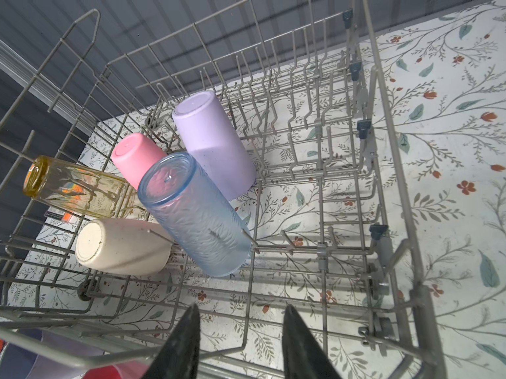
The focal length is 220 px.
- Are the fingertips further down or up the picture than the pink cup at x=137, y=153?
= down
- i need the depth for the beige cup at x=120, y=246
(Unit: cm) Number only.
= 27.4
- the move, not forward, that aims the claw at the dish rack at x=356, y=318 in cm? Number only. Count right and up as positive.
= [13.3, -14.5]
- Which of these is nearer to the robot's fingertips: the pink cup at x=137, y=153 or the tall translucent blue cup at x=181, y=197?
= tall translucent blue cup
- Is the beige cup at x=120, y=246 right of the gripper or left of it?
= left
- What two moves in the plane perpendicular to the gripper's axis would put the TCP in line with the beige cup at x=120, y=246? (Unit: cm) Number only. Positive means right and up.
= [-14.7, -9.3]
